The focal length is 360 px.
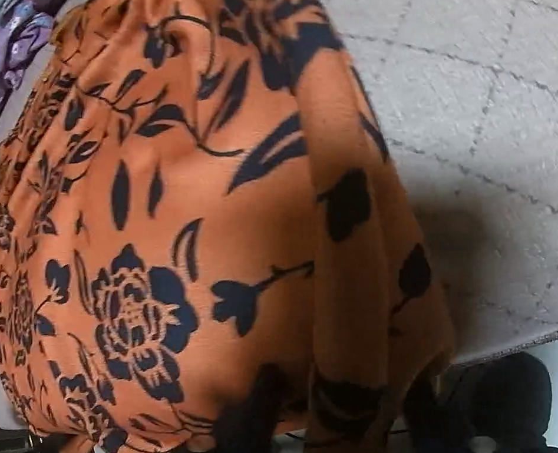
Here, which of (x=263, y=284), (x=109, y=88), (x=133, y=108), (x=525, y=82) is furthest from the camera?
(x=109, y=88)

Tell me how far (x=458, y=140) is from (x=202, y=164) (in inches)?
3.11

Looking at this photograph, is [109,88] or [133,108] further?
[109,88]

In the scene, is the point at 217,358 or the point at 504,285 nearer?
the point at 504,285

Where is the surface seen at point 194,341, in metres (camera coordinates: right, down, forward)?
(-0.029, 0.037, 0.113)

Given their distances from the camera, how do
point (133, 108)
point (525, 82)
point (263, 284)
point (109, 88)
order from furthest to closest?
point (109, 88) → point (133, 108) → point (263, 284) → point (525, 82)

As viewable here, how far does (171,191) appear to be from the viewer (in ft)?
0.408

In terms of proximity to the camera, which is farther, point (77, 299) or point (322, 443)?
point (77, 299)

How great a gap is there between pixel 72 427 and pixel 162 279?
0.144 m

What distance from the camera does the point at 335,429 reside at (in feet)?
0.265

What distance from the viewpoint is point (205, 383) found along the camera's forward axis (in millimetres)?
111

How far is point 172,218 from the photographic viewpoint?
0.404 feet

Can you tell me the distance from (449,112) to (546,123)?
26 millimetres

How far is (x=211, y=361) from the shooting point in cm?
11.0

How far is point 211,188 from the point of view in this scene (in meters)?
0.115

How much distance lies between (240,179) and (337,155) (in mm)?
35

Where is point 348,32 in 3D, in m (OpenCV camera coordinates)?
(0.019, -0.062, 0.102)

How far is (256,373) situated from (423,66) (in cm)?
10.2

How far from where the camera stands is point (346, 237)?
80 mm

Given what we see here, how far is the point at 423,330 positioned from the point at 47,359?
0.698 feet

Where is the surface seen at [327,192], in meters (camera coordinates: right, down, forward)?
(0.011, -0.008, 0.085)

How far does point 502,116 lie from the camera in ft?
0.254

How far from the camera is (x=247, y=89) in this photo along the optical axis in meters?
0.116
